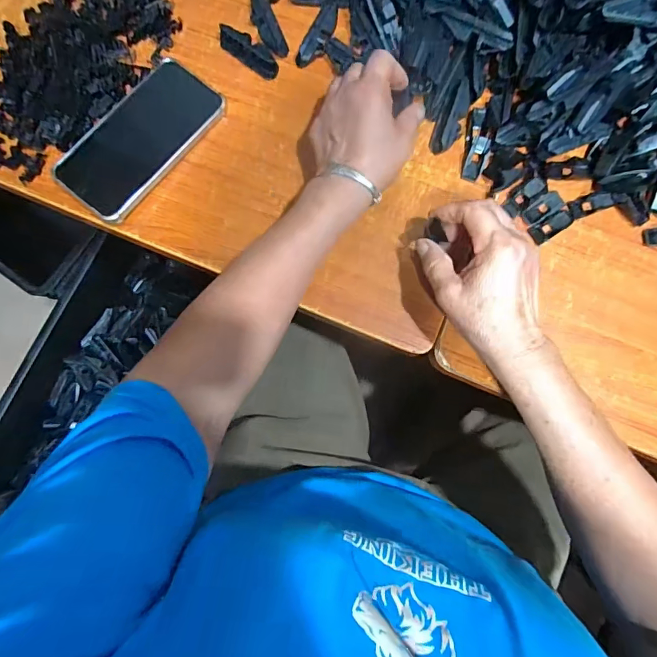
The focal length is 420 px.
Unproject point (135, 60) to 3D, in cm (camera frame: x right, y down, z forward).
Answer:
(-20.1, -27.8, 44.0)

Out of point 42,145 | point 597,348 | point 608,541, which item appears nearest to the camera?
point 608,541

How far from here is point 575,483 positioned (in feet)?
0.975

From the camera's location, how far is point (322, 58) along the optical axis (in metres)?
0.435

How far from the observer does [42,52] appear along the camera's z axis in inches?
16.85

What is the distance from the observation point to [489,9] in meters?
0.395

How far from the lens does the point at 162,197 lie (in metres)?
0.417

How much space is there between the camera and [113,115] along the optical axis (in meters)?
0.421

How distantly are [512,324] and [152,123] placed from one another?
389 millimetres

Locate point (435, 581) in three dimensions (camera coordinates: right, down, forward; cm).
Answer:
(6.4, 15.1, 25.3)

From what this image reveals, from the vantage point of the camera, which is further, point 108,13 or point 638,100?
point 108,13

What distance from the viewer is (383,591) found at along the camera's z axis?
0.237m

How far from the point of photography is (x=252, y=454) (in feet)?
1.464

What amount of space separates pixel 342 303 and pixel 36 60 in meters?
0.397

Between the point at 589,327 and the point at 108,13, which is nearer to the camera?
the point at 589,327

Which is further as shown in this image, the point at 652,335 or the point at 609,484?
the point at 652,335

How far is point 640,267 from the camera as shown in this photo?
0.394m

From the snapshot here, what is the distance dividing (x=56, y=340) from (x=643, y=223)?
0.816m

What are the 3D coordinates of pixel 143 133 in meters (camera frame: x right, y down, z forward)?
(-0.184, -0.194, 0.420)

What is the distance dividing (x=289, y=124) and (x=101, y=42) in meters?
0.211

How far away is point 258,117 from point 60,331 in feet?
1.688

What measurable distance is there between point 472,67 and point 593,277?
22.9 cm

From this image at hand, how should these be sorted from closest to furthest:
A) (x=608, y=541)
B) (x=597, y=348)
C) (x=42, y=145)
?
(x=608, y=541), (x=597, y=348), (x=42, y=145)
